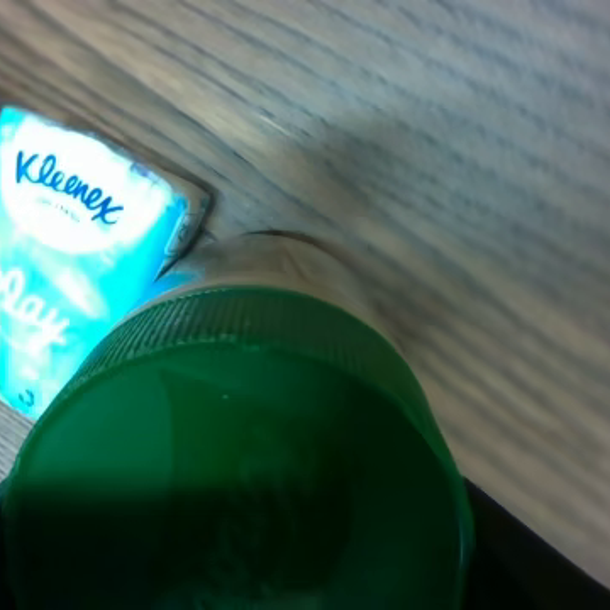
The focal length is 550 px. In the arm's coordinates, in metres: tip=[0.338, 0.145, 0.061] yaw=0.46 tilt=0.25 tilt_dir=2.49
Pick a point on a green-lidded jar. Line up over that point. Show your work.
Green-lidded jar: at (238, 482)
Where the gripper would land: (253, 504)
Error right in the picture ~ 0.001 m
Error up in the picture ~ 0.017 m
Picture right, in the arm's axes = (cos(yaw), sin(yaw)) = (cos(0.46), sin(0.46)) = (0.896, 0.444)
Picture up, in the arm's axes = (-sin(yaw), cos(yaw)) = (-0.444, 0.896)
Move = error right * picture right + error up * picture up = 0.001 * (0.896, 0.444) + 0.017 * (-0.444, 0.896) = (-0.007, 0.016) m
New position = tip + move = (0.338, 0.145) + (-0.007, 0.016) = (0.331, 0.161) m
Length of the move = sqrt((-0.007)**2 + 0.016**2) = 0.017 m
Lined up before the move (within 0.02 m)? 0.017 < 0.02, so yes
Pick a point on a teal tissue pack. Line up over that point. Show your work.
Teal tissue pack: at (83, 219)
Where the gripper would land: (253, 504)
Error right in the picture ~ -0.048 m
Error up in the picture ~ 0.046 m
Picture right, in the arm's axes = (cos(yaw), sin(yaw)) = (cos(0.46), sin(0.46)) = (0.896, 0.444)
Picture up, in the arm's axes = (-sin(yaw), cos(yaw)) = (-0.444, 0.896)
Move = error right * picture right + error up * picture up = -0.048 * (0.896, 0.444) + 0.046 * (-0.444, 0.896) = (-0.063, 0.020) m
New position = tip + move = (0.338, 0.145) + (-0.063, 0.020) = (0.275, 0.165) m
Length of the move = sqrt((-0.063)**2 + 0.020**2) = 0.066 m
Lined up before the move (within 0.02 m)? 0.066 >= 0.02, so no
